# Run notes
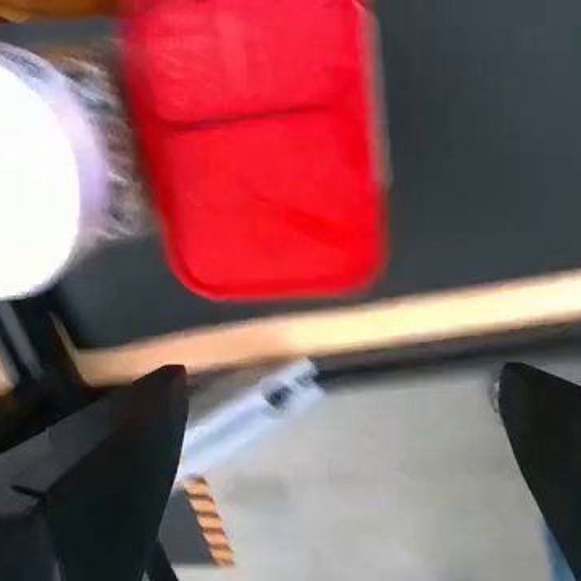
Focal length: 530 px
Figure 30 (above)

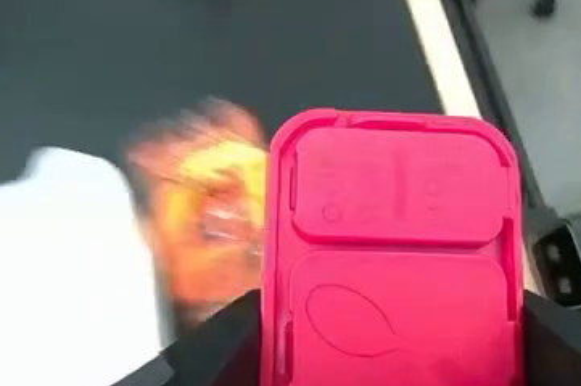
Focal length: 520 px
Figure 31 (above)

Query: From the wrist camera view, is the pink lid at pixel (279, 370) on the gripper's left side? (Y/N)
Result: Y
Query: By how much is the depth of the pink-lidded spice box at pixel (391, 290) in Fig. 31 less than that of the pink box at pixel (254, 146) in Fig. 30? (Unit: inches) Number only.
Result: 0.9
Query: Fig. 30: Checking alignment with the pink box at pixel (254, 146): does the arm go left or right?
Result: left
